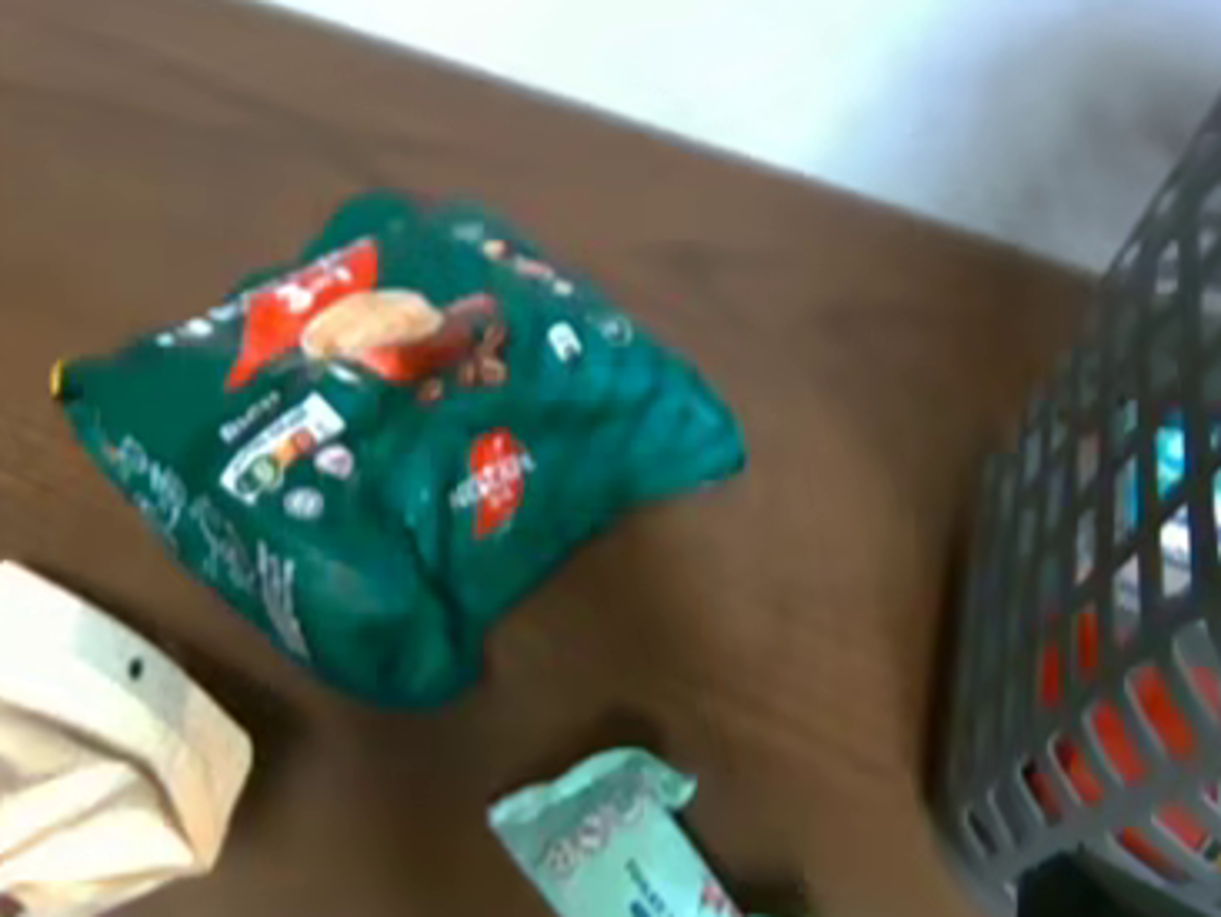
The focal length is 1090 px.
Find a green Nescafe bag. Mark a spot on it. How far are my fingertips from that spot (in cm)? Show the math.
Where the fingertips would meet: pixel (481, 905), depth ≈ 9.5 cm
Green Nescafe bag: pixel (405, 418), depth ≈ 40.1 cm
Ahead = object depth - fingertip depth = 40.1 - 9.5 = 30.6 cm
Right of the fingertips ≈ -3.1 cm
Down from the fingertips ≈ -7.2 cm
Distance = √(ahead² + right² + down²) = √(30.6² + (-3.1)² + (-7.2)²) = 31.6 cm
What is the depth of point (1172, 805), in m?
0.275
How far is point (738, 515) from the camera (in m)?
0.492
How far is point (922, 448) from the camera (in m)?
0.529
